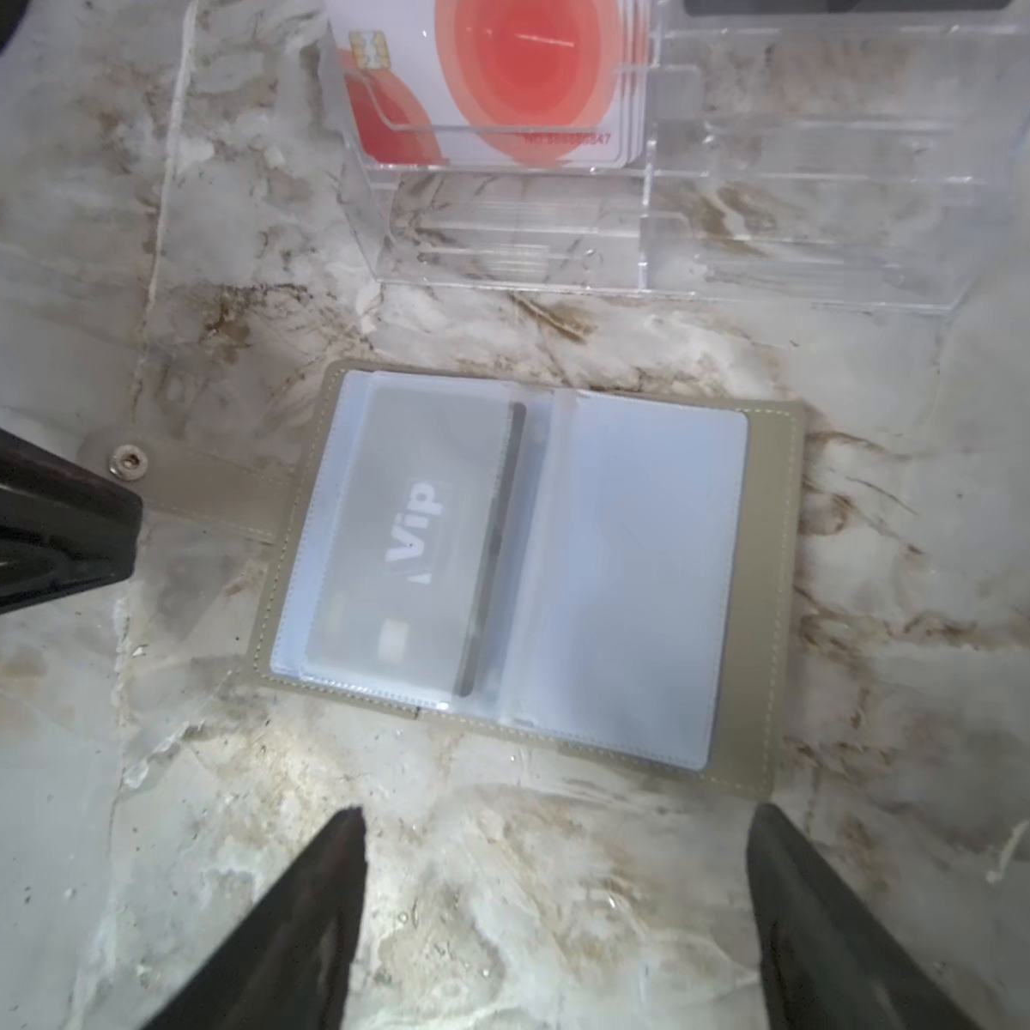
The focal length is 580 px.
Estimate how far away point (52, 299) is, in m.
0.23
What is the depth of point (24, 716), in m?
0.19
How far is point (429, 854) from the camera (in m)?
0.16
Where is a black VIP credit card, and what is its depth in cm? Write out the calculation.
Location: (428, 481)
Edges: (339, 516), (499, 548)
Apparent size = sqrt((499 - 339)**2 + (548 - 516)**2) = 163 px
Physical size ~ 5.5 cm
Distance from the camera = focal length * physical size / apparent size = 580 * 5.5 / 163 = 19.6 cm
